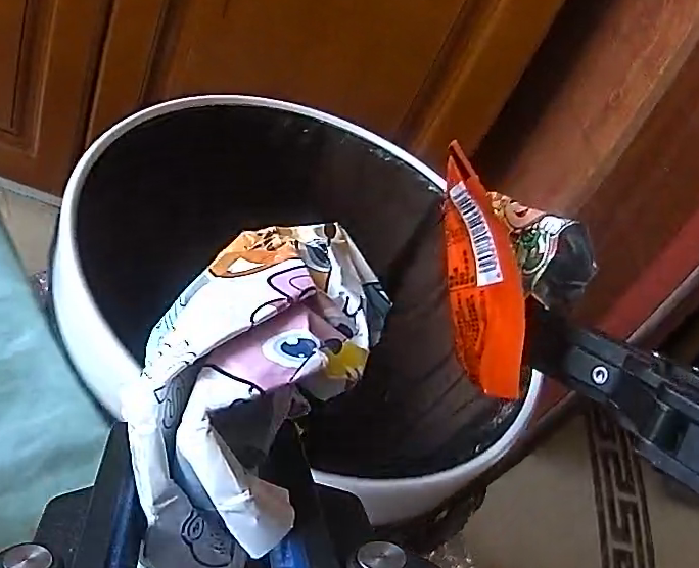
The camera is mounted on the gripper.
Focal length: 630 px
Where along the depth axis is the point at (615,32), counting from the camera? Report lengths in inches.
Roughly 22.9 in from the viewpoint.
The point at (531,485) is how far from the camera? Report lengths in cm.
The point at (531,485) sits about 107.1 cm away.
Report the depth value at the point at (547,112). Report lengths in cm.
It's about 67.9 cm away.
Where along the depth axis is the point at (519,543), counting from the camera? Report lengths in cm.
I'd estimate 98.1 cm.
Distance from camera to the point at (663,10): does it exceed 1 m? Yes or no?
no
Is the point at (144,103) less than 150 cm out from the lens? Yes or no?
yes
